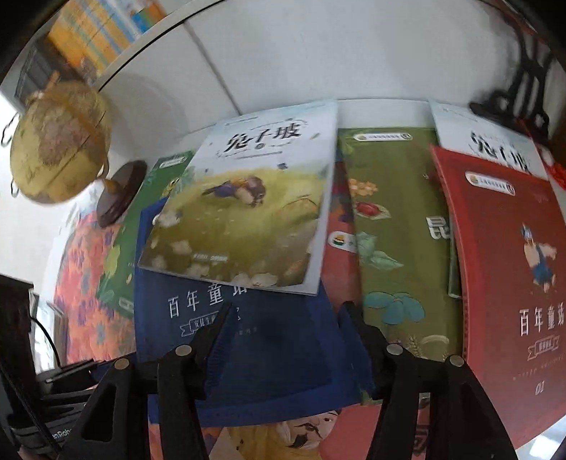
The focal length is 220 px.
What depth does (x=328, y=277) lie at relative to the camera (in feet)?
0.437

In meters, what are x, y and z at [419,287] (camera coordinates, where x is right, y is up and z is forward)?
(0.077, -0.031, 0.104)

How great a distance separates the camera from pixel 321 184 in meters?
0.161

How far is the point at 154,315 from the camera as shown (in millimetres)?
148

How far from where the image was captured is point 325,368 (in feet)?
0.323

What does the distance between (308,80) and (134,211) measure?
275mm

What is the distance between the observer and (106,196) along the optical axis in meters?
0.297

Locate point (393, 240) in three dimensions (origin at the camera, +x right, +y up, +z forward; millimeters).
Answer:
(69, -6, 125)

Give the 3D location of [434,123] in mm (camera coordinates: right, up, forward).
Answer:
(158, 117, 172)

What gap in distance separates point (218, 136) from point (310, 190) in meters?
0.172

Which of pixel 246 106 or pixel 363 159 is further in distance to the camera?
pixel 246 106

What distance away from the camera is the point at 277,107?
267mm

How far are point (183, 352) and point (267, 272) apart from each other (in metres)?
0.077

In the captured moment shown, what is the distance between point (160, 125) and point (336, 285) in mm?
355

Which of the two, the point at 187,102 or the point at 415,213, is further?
the point at 187,102

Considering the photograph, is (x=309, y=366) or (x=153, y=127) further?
(x=153, y=127)

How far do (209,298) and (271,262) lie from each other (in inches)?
2.01

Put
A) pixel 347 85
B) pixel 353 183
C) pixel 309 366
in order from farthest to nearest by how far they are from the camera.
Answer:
pixel 347 85, pixel 353 183, pixel 309 366

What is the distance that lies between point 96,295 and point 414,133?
404 millimetres

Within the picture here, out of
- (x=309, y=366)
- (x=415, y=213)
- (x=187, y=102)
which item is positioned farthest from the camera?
(x=187, y=102)

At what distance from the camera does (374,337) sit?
7.6 cm

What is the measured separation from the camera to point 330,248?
14.2cm

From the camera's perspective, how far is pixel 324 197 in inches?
6.00
